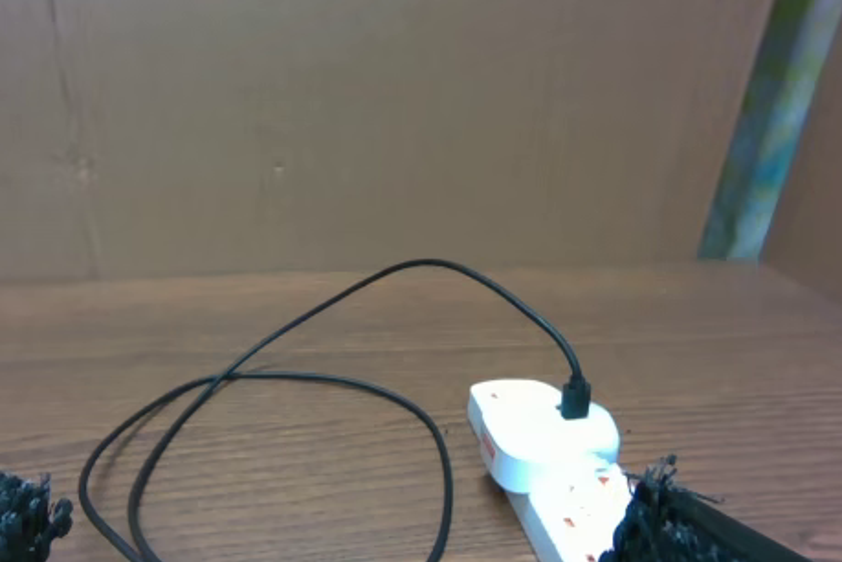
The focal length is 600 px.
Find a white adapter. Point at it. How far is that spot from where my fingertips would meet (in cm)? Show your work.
Where the fingertips would meet: at (338, 510), depth ≈ 9.5 cm
White adapter: at (551, 456), depth ≈ 30.5 cm
Forward = object depth − fingertip depth = 30.5 − 9.5 = 21.0 cm
Right of the fingertips ≈ 10.9 cm
Down from the fingertips ≈ 5.0 cm
Straight-line distance = √(forward² + right² + down²) = √(21.0² + 10.9² + 5.0²) = 24.2 cm
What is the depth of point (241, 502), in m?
0.343
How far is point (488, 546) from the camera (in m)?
0.315
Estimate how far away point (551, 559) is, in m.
0.292
